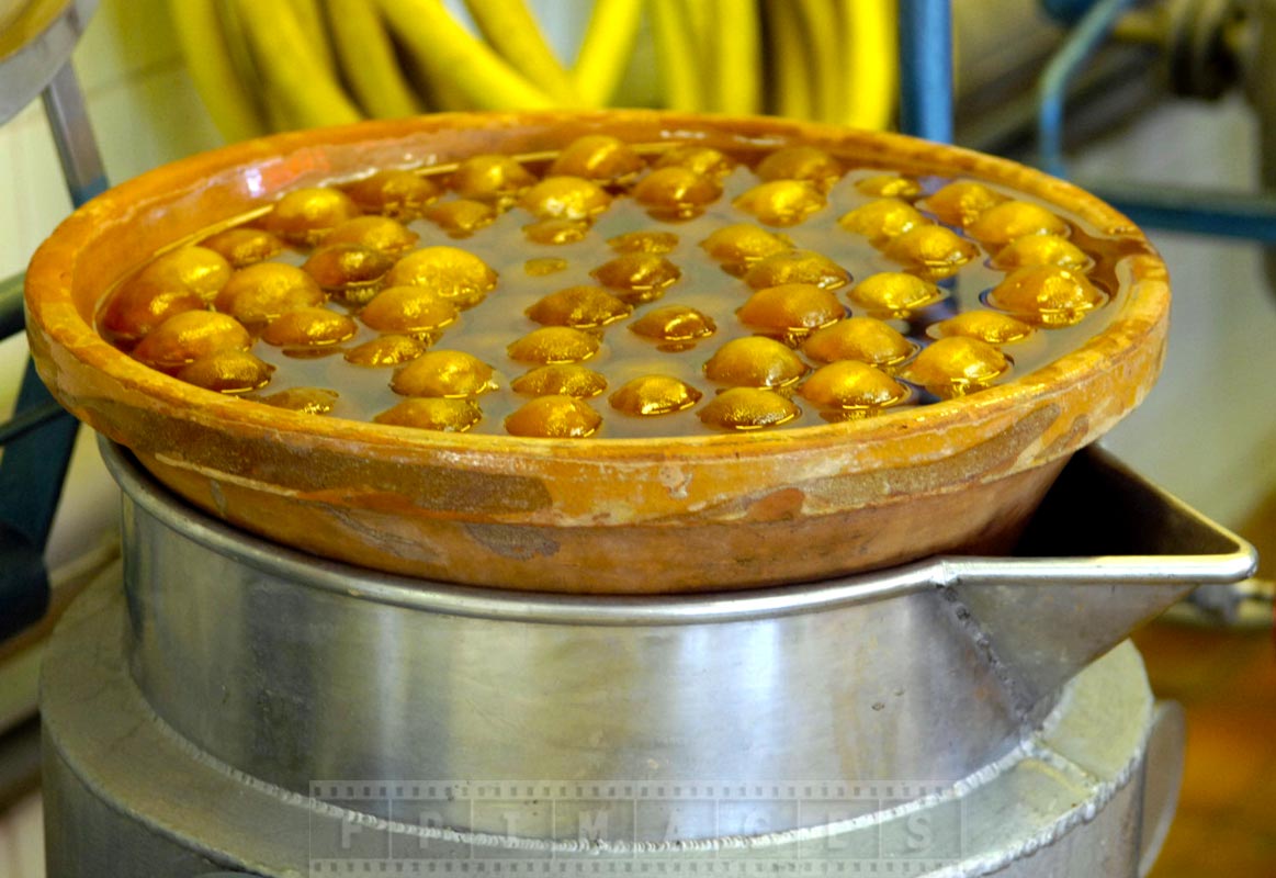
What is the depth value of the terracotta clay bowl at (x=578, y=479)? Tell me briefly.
Approximately 34.2 inches.
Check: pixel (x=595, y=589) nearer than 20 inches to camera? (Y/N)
N
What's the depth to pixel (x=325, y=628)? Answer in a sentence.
The depth is 37.2 inches.
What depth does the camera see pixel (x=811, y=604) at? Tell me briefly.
36.2 inches from the camera.
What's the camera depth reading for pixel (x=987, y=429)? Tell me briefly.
35.5 inches, roughly.
